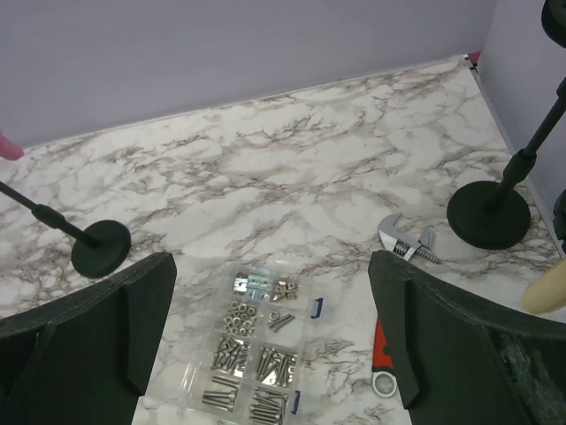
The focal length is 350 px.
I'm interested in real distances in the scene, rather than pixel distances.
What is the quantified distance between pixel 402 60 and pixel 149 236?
592 mm

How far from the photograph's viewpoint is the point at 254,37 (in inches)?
24.49

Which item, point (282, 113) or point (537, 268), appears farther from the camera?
point (282, 113)

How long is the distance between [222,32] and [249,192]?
0.942 feet

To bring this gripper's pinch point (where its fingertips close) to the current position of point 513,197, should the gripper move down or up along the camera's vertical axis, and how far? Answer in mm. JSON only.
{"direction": "up", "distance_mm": 44}

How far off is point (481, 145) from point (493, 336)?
1.973ft

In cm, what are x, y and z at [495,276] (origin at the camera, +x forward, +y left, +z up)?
(47.3, -28.9, -8.5)

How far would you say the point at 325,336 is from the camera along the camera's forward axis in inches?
18.87

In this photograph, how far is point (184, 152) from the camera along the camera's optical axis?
69.7 cm

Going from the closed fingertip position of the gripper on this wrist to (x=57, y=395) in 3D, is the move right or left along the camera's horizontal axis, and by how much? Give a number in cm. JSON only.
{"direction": "left", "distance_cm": 4.2}

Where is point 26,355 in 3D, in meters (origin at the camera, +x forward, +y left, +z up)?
(0.064, 0.049, -0.026)

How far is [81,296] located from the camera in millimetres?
95

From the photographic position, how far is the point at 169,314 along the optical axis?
54.0cm

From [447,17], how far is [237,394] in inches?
27.82

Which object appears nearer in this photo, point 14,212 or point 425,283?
point 425,283

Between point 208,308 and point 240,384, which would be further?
point 208,308

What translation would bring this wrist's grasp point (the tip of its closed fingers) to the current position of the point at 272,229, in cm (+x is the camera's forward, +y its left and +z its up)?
(42.6, 1.5, -0.6)

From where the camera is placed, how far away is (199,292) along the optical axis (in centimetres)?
54.8

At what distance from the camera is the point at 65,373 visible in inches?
2.97

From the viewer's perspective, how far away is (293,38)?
62.9cm

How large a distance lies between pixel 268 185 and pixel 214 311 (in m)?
0.231

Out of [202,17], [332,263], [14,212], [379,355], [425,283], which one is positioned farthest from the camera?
[14,212]

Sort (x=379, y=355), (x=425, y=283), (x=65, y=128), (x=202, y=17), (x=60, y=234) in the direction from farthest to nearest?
(x=65, y=128) > (x=60, y=234) > (x=202, y=17) > (x=379, y=355) > (x=425, y=283)

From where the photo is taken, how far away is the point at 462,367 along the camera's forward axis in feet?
0.239

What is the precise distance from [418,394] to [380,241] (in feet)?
1.457

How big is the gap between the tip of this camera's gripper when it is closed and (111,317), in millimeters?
69

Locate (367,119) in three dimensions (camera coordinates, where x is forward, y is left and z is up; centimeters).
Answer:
(64.4, -15.3, 17.5)
